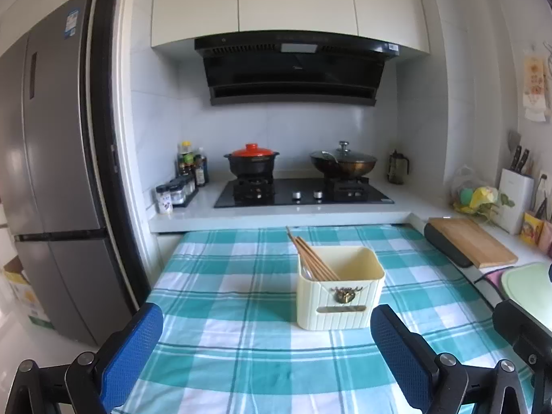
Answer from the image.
1. Is the red-lidded pot at pixel column 250, row 161 more than 0.29 m in width? True or false?
False.
2. Taking depth into account, what's the distance between the red-lidded pot at pixel column 250, row 161 and the stove at pixel column 257, row 190 in meters?
Looks like 0.14 m.
